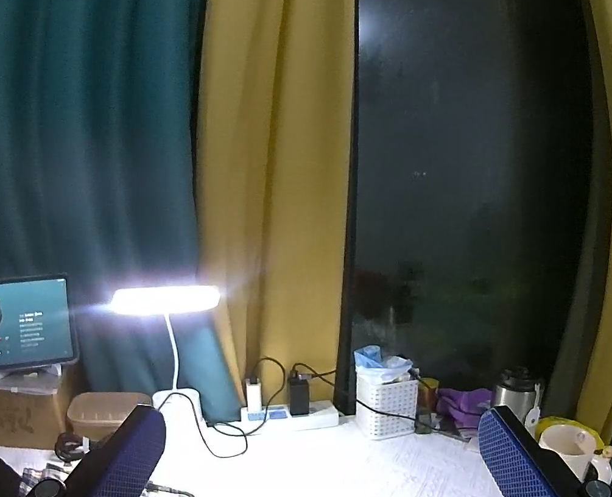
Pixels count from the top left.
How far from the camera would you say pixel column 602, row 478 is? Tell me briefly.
Pixel column 602, row 478 sits 32.9 centimeters from the camera.
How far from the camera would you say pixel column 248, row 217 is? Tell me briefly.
Pixel column 248, row 217 sits 63.3 centimeters from the camera.
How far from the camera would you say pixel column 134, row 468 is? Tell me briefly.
Pixel column 134, row 468 sits 7.6 centimeters from the camera.
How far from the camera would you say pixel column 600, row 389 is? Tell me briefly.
Pixel column 600, row 389 sits 61.5 centimeters from the camera.
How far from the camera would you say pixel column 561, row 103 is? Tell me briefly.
Pixel column 561, row 103 sits 76.9 centimeters from the camera.
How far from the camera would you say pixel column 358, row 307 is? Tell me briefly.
Pixel column 358, row 307 sits 73.3 centimeters from the camera.
